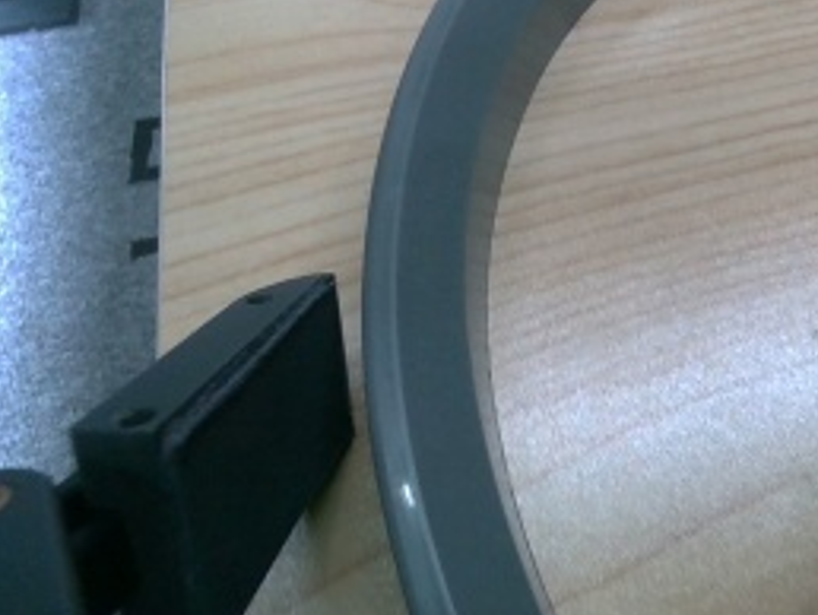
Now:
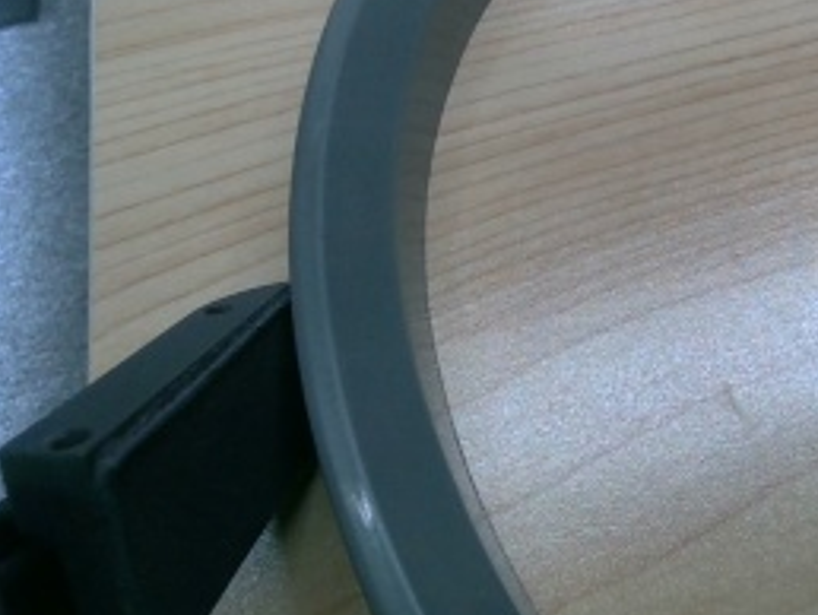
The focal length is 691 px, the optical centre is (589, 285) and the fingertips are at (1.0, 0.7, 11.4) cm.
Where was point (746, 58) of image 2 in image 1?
out of view
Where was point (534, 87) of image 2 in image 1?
[604, 142]
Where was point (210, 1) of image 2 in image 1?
[281, 44]
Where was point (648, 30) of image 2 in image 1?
[722, 88]
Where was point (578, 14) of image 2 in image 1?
[650, 69]
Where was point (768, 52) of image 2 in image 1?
out of view
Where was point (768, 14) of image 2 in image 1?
out of view
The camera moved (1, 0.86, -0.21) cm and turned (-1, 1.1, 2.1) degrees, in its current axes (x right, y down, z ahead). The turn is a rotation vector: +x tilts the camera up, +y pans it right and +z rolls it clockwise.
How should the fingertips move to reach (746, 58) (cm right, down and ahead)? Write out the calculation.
Match in image 1: out of view, so can't triangulate
Depth ≈ 12.9 cm
Right of the camera = (x - centre x) · depth / focal length = (746 - 589) · 12.9 / 691 = 2.9 cm
Down from the camera = (y - centre y) · depth / focal length = (58 - 285) · 12.9 / 691 = -4.2 cm
From the fingertips = (right, down, depth) - fingertips = (2.9, -4.2, 12.9) - (1.0, 0.7, 11.4) = (1.9, -4.9, 1.5) cm
Between the fingers? no
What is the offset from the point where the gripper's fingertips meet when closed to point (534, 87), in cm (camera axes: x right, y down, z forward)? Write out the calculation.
Match in image 1: (604, 142)
Lens distortion: small
Without the rotation = (604, 142) rotated by (1, -1.1, -2.1) degrees = (585, 129)
Disparity in x = 585 - 534 = 51 px
Pixels from centre = 585 - 589 = -4 px
Depth = (focal length · move right - pixels from centre · move ahead) / disparity = (691 · 1 - (-4) · (-0.21)) / 51 = (691 - 0.84) / 51 = 690.16 / 51 = 13.5 cm
Right of the camera = (x - centre x) · depth / focal length = (534 - 589) · 13.5 / 691 = -1.1 cm
Down from the camera = (y - centre y) · depth / focal length = (87 - 285) · 13.5 / 691 = -3.9 cm
From the fingertips = (right, down, depth) - fingertips = (-1.1, -3.9, 13.5) - (1.0, 0.7, 11.4) = (-2.1, -4.6, 2.1) cm
Between the fingers? no
